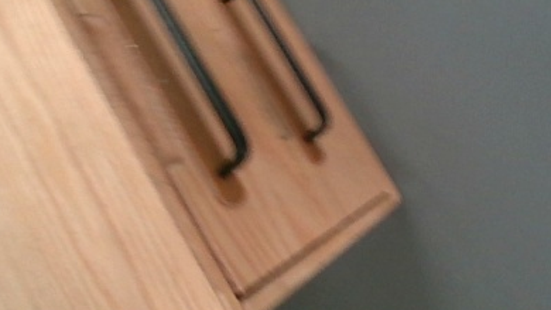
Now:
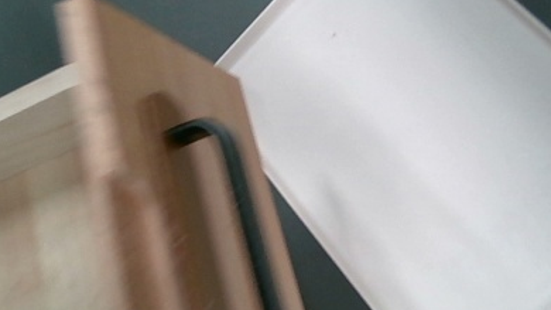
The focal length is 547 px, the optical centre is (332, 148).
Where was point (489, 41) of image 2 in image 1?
out of view
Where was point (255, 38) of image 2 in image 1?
out of view
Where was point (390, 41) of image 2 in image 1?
out of view
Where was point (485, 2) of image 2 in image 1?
out of view
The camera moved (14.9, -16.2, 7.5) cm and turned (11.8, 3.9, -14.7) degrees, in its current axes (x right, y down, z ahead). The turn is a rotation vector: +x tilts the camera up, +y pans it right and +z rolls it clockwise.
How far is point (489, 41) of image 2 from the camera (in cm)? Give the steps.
Match in image 1: out of view, so can't triangulate
Depth ≈ 48.3 cm
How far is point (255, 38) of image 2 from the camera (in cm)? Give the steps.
Match in image 1: out of view, so can't triangulate
Depth ≈ 56.2 cm
